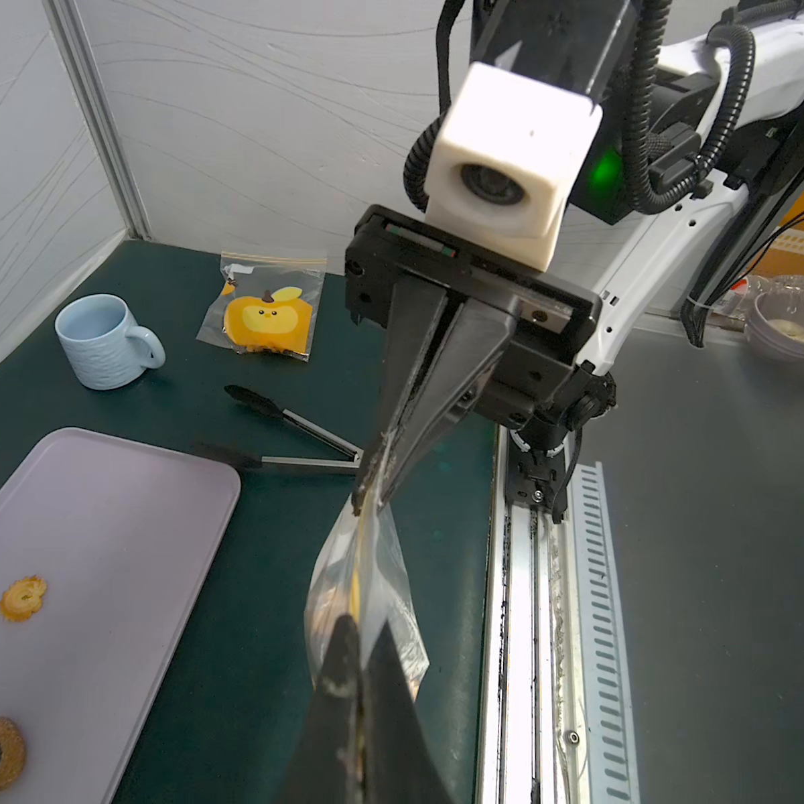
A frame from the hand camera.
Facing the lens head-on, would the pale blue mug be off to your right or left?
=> right
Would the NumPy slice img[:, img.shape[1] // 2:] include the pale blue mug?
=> no
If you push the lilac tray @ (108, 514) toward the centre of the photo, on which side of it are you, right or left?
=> left
